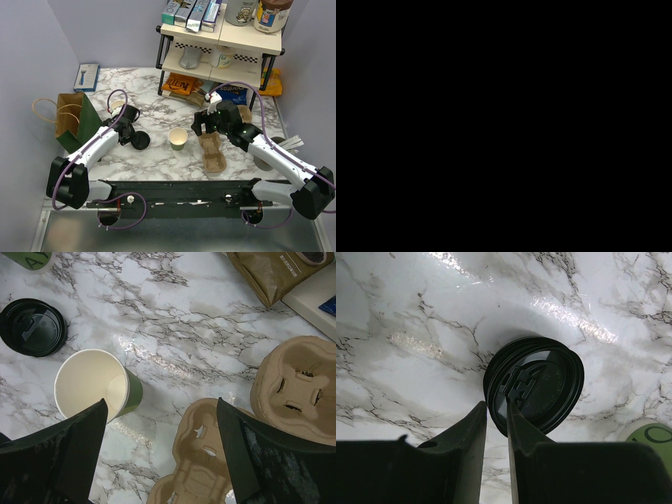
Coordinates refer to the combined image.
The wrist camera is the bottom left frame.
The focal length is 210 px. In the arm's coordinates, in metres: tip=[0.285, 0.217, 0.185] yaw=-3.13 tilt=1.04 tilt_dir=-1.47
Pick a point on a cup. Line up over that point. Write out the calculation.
Cup: at (94, 386)
Going straight down, the gripper lands at: (182, 410)
Offset right in the image ~ -0.123 m
Offset up in the image ~ 0.035 m
Image right, in the arm's axes = (cos(yaw), sin(yaw)) = (cos(-3.13), sin(-3.13)) = (-1.000, -0.012)
Image up, in the arm's axes = (-sin(yaw), cos(yaw)) = (0.012, -1.000)
Move = offset right * image right + offset up * image up = -0.123 * (-1.000, -0.012) + 0.035 * (0.012, -1.000) = (0.123, -0.034) m
Target = tip + move = (0.285, 0.217) + (0.123, -0.034) = (0.408, 0.183) m
Distance to move = sqrt(0.123**2 + (-0.034)**2) = 0.128 m
Lined up to begin with (within 0.02 m)? 0.128 >= 0.02, so no
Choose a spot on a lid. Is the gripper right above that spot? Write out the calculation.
Lid: at (33, 327)
Going straight down, the gripper lands at: (182, 410)
Offset right in the image ~ -0.245 m
Offset up in the image ~ 0.140 m
Image right, in the arm's axes = (cos(yaw), sin(yaw)) = (cos(-3.13), sin(-3.13)) = (-1.000, -0.012)
Image up, in the arm's axes = (-sin(yaw), cos(yaw)) = (0.012, -1.000)
Move = offset right * image right + offset up * image up = -0.245 * (-1.000, -0.012) + 0.140 * (0.012, -1.000) = (0.247, -0.137) m
Target = tip + move = (0.285, 0.217) + (0.247, -0.137) = (0.532, 0.080) m
Distance to move = sqrt(0.247**2 + (-0.137)**2) = 0.282 m
Lined up (within 0.02 m)? 0.282 >= 0.02, so no
